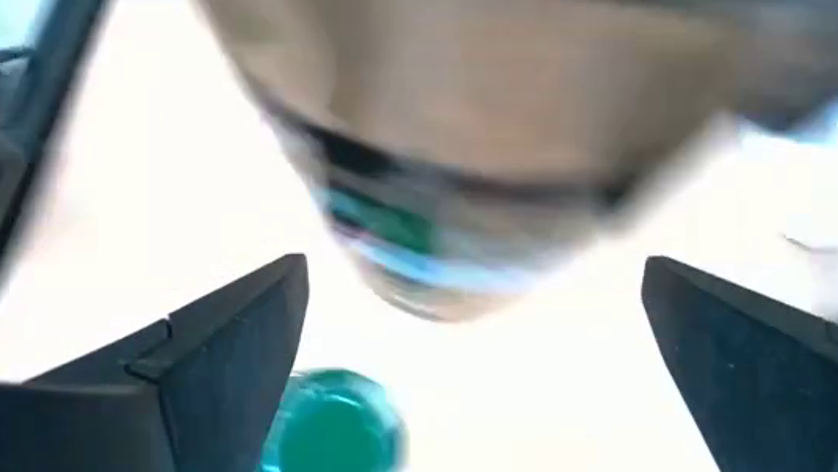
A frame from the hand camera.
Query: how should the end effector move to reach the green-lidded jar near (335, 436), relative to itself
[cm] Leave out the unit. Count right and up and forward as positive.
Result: [-3.9, -6.3, +1.7]
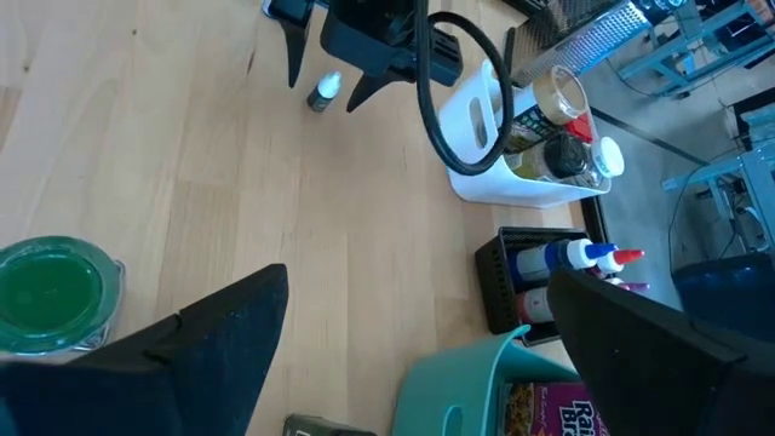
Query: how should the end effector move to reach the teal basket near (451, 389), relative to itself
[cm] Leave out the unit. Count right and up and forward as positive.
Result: [+3.4, -14.8, +11.2]
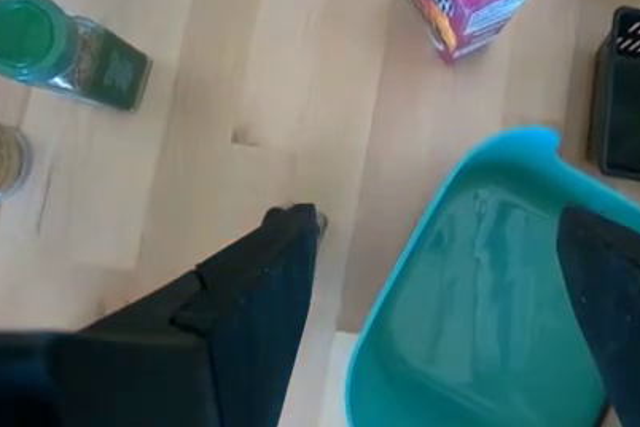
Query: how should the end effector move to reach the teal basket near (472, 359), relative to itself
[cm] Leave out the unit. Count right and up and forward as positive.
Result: [+4.3, -20.8, +18.3]
